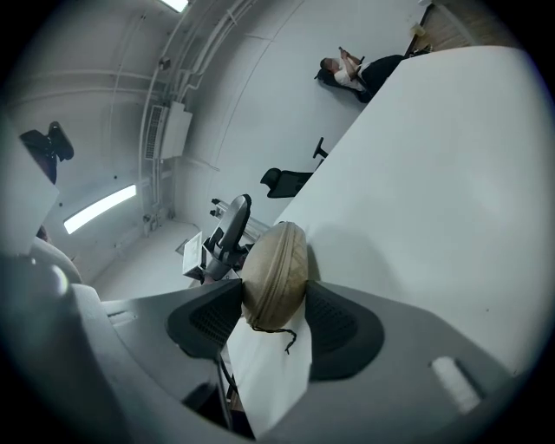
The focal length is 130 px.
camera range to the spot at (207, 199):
2.49 m
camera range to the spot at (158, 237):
2.23 m
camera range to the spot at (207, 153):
2.07 m
